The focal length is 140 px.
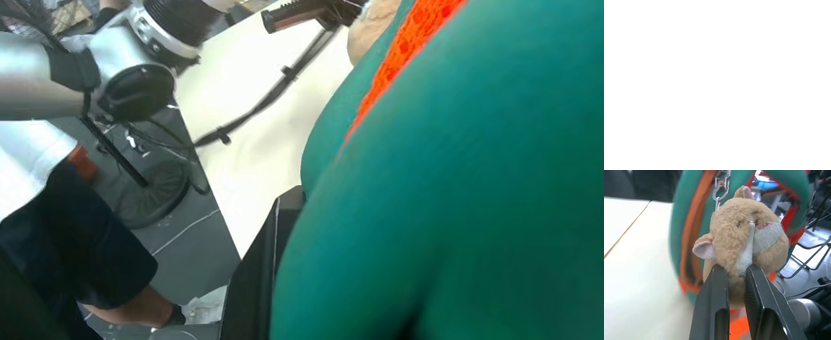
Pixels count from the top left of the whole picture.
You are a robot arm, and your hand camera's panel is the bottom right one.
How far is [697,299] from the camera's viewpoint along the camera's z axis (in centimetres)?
6.7

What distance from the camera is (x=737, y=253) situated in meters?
0.081

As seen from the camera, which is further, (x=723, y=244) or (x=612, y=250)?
(x=612, y=250)

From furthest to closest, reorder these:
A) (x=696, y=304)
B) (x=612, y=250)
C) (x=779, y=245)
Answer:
(x=612, y=250), (x=779, y=245), (x=696, y=304)

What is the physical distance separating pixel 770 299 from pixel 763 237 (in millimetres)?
43

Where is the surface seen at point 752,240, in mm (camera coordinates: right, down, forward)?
(22, -9, 87)

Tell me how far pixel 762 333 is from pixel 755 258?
44mm

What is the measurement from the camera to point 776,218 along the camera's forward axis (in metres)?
0.096

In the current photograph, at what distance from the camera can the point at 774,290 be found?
66 millimetres

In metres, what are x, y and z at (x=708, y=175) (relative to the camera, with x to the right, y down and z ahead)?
(-0.007, -0.065, 0.113)

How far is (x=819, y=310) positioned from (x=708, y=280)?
17.66 inches

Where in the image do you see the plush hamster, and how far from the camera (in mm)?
(745, 244), 83 mm

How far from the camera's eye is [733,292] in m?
0.083

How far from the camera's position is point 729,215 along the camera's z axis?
8.5 centimetres

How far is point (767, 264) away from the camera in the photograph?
91mm

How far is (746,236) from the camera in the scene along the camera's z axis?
0.275 feet

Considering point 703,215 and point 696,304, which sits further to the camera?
point 703,215
